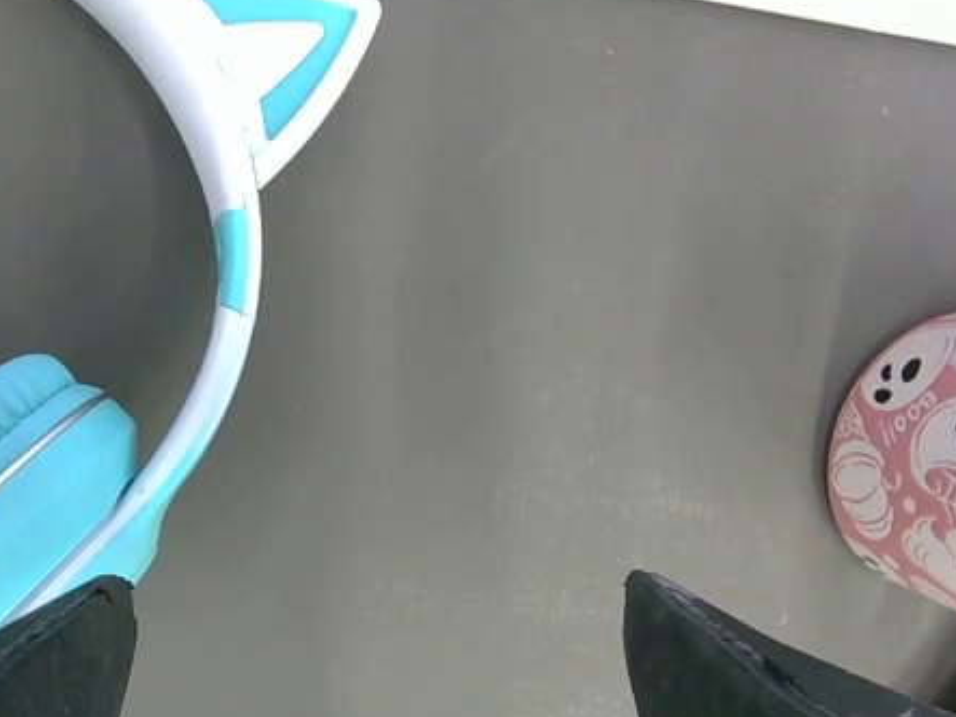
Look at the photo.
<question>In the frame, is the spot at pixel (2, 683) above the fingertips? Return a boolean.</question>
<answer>false</answer>
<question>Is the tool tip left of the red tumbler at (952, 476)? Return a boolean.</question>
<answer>true</answer>
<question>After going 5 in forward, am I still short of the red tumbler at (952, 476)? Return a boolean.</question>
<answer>false</answer>
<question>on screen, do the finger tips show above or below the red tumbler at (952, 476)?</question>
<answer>below</answer>
